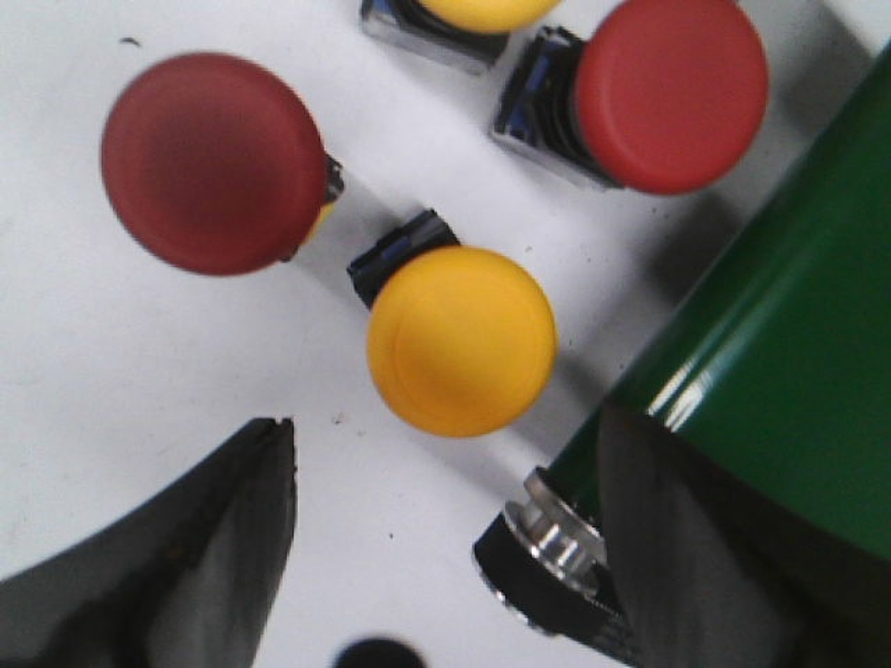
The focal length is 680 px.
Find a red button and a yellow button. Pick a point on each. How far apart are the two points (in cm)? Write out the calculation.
Red button: at (215, 173), depth ≈ 12.0 cm
Yellow button: at (462, 333), depth ≈ 13.3 cm
Difference across the image ≈ 5.2 cm
Depth difference = 13.3 - 12.0 = 1.3 cm
Total distance = sqrt(difference across the image^2 + depth difference^2) = sqrt(5.2^2 + 1.3^2) = 5.4 cm
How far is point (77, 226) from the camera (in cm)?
18.9
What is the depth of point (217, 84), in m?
0.118
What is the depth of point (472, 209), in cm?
20.4
